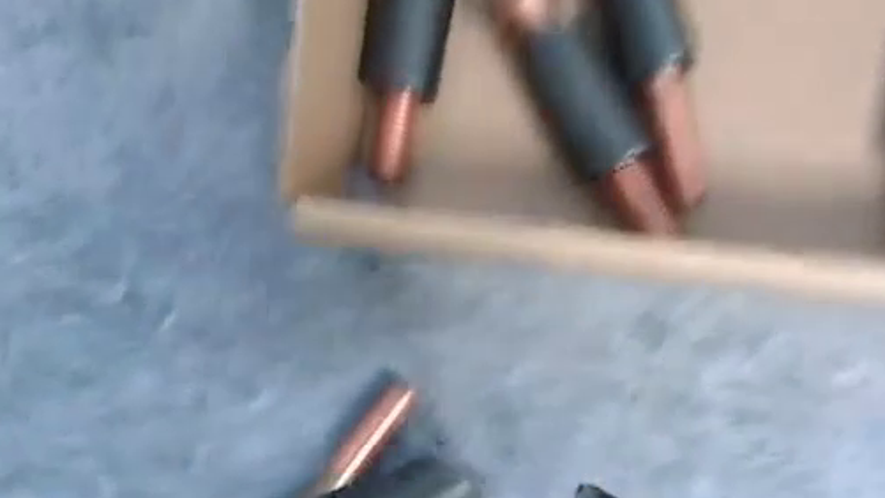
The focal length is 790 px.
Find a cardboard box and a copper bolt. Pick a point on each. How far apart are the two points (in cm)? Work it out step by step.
Cardboard box: pixel (809, 25), depth ≈ 18.3 cm
Copper bolt: pixel (668, 103), depth ≈ 17.7 cm
Offset in the image plane ≈ 3.9 cm
Depth offset = 18.3 - 17.7 = 0.6 cm
Distance = √(offset in the image plane² + depth offset²) = √(3.9² + 0.6²) = 3.9 cm
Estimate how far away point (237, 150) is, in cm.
20.2
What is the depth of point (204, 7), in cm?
20.2
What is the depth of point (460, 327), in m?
0.197
